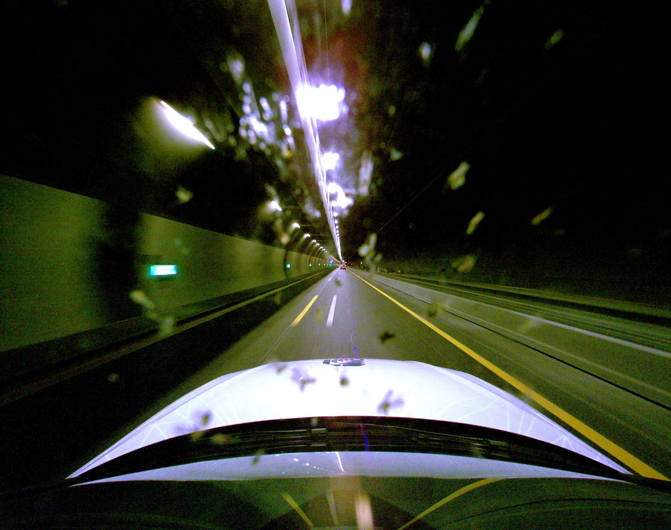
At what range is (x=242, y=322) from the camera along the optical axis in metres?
6.76

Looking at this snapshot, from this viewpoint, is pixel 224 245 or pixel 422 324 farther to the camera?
pixel 224 245

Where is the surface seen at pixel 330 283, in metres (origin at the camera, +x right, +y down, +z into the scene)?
(-0.81, 1.61, 20.82)

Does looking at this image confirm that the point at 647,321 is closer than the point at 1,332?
No

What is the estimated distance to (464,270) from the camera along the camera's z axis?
22.1 metres

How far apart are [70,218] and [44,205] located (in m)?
0.52

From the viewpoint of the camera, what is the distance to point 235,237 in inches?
544

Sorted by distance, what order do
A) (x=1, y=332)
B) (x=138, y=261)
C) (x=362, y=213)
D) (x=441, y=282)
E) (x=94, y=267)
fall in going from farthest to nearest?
(x=362, y=213) → (x=441, y=282) → (x=138, y=261) → (x=94, y=267) → (x=1, y=332)

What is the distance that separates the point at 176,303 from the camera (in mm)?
8710

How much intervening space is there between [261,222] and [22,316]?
483 inches

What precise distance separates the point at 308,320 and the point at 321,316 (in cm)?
65

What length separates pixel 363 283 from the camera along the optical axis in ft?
64.7

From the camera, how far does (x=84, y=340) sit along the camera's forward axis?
16.1ft

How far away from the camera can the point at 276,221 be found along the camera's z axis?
1860 centimetres

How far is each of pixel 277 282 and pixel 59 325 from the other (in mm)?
15514

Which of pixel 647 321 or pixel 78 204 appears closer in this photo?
pixel 78 204

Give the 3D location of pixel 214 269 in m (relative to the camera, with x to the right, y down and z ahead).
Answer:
(-5.95, 0.29, 11.93)

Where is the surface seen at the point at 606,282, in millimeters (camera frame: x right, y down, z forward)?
(10874, 773, 10238)

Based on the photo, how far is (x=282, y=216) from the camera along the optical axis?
754 inches

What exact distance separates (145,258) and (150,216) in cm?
124

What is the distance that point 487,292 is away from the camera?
12736 millimetres

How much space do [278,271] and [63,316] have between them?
18503 millimetres

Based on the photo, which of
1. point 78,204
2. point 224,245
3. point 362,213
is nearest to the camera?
point 78,204
